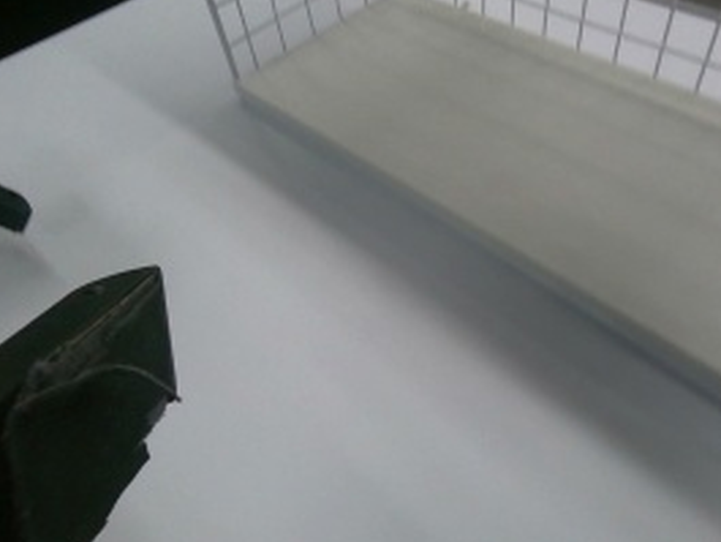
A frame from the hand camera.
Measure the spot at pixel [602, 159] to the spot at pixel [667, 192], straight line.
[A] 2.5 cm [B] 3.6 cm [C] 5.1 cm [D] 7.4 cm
[B] 3.6 cm
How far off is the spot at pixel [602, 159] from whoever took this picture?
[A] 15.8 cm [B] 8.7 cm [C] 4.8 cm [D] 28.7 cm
[D] 28.7 cm
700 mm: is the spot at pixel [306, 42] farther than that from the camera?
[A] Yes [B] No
[B] No
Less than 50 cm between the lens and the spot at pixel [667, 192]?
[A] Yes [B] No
[A] Yes
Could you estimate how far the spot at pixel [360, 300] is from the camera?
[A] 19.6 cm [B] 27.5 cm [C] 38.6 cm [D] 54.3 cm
[B] 27.5 cm
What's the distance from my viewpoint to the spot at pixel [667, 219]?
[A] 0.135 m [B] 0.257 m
[B] 0.257 m
